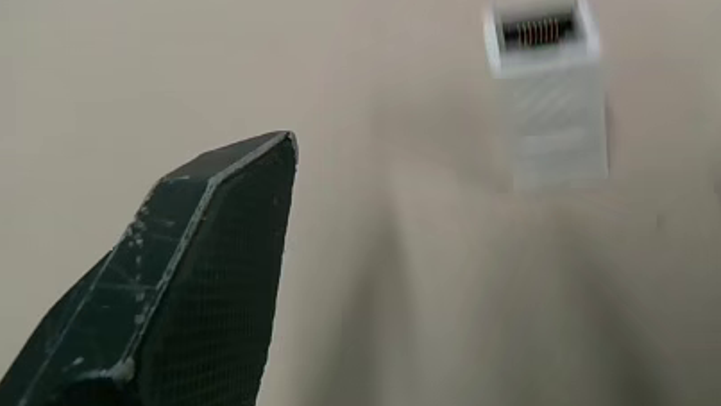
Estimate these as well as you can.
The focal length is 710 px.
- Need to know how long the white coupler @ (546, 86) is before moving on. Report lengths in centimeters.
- ~3.4 cm
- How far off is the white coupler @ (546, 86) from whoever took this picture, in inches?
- ~4.7 in
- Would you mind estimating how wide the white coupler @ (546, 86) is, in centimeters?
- ~1.8 cm
